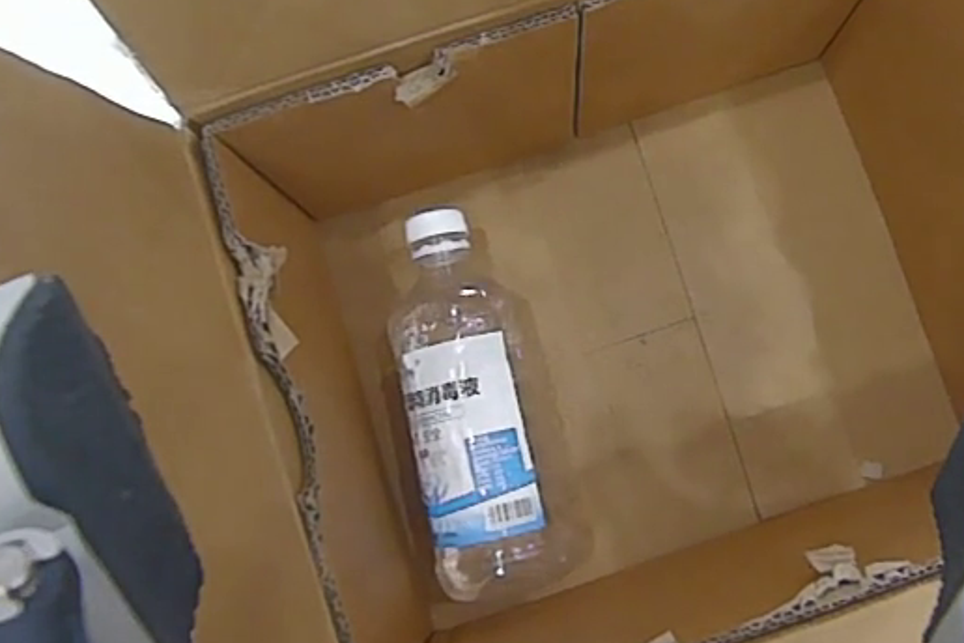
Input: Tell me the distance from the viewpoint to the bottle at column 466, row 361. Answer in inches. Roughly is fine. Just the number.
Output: 16
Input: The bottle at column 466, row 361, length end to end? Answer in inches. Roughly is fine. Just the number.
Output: 7
